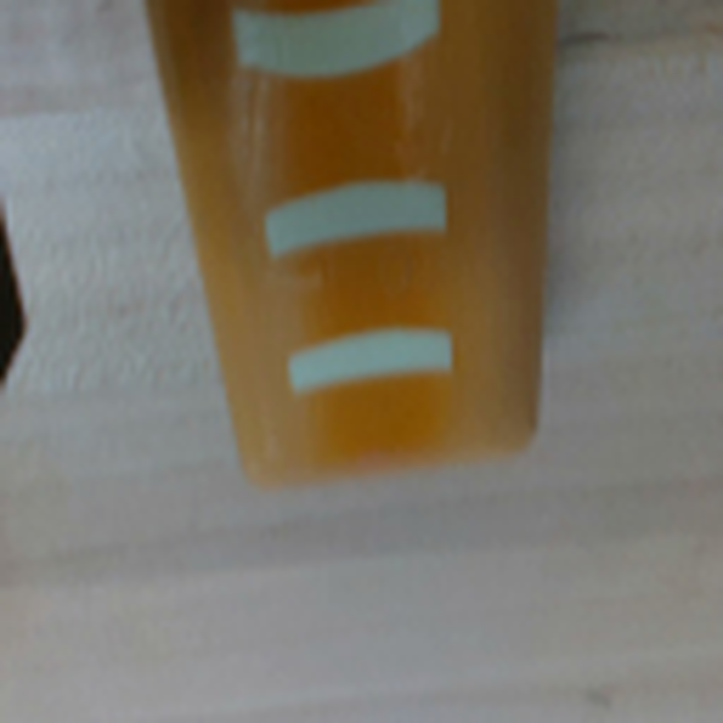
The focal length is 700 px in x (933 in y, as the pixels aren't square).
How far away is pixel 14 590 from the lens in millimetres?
144

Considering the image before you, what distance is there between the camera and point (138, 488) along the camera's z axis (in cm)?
13.2

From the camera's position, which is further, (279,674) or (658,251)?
(279,674)

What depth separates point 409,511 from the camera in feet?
0.442

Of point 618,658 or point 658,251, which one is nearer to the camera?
point 658,251

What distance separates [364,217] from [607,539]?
0.084m

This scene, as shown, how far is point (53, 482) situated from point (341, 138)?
0.084 m

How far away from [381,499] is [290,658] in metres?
0.040

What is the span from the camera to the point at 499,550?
0.139 meters

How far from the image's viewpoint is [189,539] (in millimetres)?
138

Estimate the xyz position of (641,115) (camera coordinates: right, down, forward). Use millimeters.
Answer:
(40, -26, 100)

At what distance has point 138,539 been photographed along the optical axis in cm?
13.8

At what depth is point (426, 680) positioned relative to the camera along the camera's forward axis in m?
0.157

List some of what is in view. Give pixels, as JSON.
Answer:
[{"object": "loaf", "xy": [364, 240]}]

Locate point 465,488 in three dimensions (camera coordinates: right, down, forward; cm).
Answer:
(2.0, 1.8, 13.2)

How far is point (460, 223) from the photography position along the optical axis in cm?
8.4
